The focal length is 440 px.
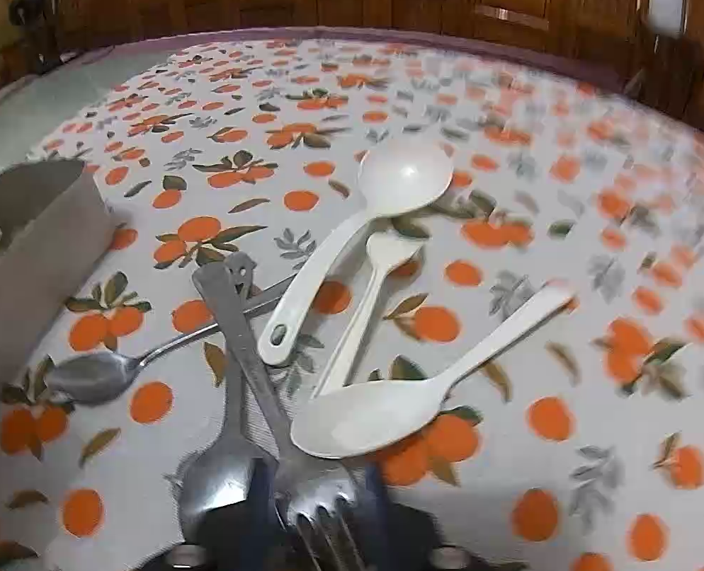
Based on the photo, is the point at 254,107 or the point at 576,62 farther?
the point at 576,62

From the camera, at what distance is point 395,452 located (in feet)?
0.51

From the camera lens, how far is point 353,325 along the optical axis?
0.19 m

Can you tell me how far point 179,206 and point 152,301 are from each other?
0.09 metres

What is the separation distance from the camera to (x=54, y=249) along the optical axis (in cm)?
19.8

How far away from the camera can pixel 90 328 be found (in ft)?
0.66

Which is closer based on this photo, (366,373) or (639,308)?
(366,373)

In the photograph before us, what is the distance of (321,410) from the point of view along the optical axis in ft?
0.51

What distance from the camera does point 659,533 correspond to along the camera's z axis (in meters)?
0.12

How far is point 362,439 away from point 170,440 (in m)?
0.08

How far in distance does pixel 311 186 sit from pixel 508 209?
4.92 inches

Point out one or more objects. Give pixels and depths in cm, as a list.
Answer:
- metal fork [311, 497]: 13.4 cm
- orange-print tablecloth [637, 421]: 15.9 cm
- metal spoons [217, 492]: 13.1 cm

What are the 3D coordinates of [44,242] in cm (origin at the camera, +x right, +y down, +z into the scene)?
(-16.1, -3.1, 19.1)

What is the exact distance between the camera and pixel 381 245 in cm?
22.7

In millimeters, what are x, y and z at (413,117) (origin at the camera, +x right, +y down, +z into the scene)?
(54, -146, 355)

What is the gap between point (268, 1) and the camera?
1.12m

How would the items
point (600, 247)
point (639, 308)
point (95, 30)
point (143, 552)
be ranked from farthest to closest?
point (95, 30) > point (600, 247) > point (639, 308) > point (143, 552)

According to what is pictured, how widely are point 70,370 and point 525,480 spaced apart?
0.21 meters
